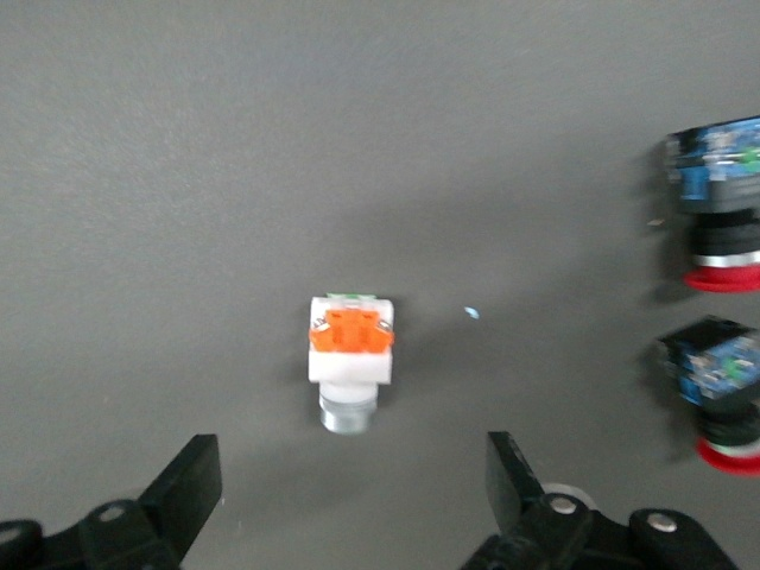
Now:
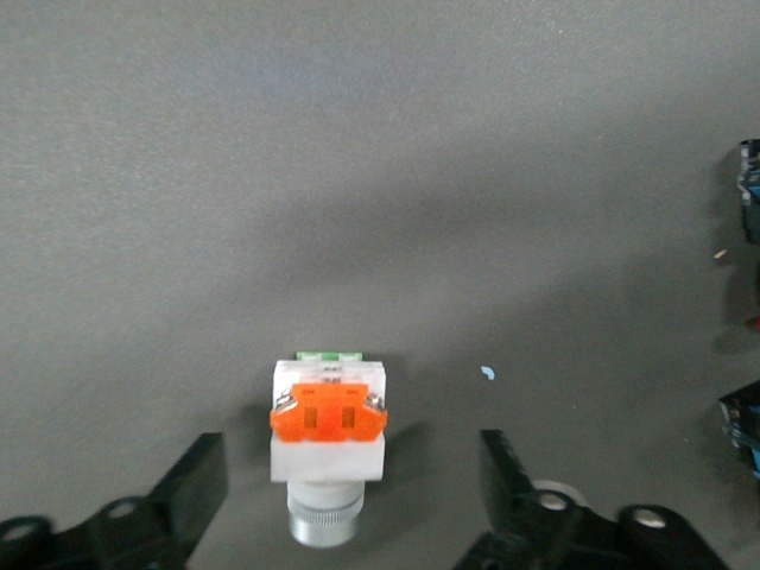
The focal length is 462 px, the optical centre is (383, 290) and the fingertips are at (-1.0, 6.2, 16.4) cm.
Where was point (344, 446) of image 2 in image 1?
[362, 356]
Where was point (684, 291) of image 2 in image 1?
[627, 252]
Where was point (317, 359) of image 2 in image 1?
[342, 297]
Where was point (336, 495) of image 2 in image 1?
[355, 394]
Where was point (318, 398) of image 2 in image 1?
[343, 320]
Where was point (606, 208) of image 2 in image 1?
[561, 185]
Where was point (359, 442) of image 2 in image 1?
[373, 354]
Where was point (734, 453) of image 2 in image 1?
[671, 383]
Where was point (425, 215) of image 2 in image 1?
[424, 191]
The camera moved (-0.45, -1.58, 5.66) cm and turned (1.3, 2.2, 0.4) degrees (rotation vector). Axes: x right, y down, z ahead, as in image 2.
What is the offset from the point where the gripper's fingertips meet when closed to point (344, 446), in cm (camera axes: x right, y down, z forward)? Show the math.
Same point in image 1: (362, 356)
Lens distortion: small
Without the rotation = (362, 356) rotated by (-1.3, -2.2, -0.4) degrees = (345, 367)
Parallax in y = 367 - 446 = -79 px
Pixels from centre = 367 - 290 = 77 px
Depth = (focal length * move down - pixels from centre * move ahead) / parallax = (462 * (-1.58) - 77 * 5.66) / (-79) = (-729.96 - 435.82) / (-79) = -1165.78 / (-79) = 14.8 cm
Right of the camera = (x - centre x) * depth / focal length = (344 - 383) * 14.8 / 462 = -1.2 cm
Down from the camera = (y - centre y) * depth / focal length = (446 - 290) * 14.8 / 462 = 5.0 cm
Offset = (right, down, depth) - fingertips = (-1.2, 5.0, 14.8) - (-1.0, 6.2, 16.4) = (-0.2, -1.2, -1.6) cm
Between the fingers? maybe
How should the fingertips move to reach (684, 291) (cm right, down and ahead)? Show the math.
Same point in image 1: (627, 252)
Lens distortion: small
Without the rotation = (627, 252) rotated by (-1.3, -2.2, -0.4) degrees = (604, 262)
Parallax in x = 604 - 684 = -80 px
Pixels from centre = 604 - 383 = 221 px
Depth = (focal length * move right - pixels from centre * move ahead) / parallax = (462 * (-0.45) - 221 * 5.66) / (-80) = (-207.9 - 1250.86) / (-80) = -1458.76 / (-80) = 18.2 cm
Right of the camera ≈ 12.0 cm
Down from the camera ≈ 0.1 cm
Offset = (right, down, depth) - fingertips = (12.0, 0.1, 18.2) - (-1.0, 6.2, 16.4) = (13.0, -6.1, 1.8) cm
Between the fingers? no
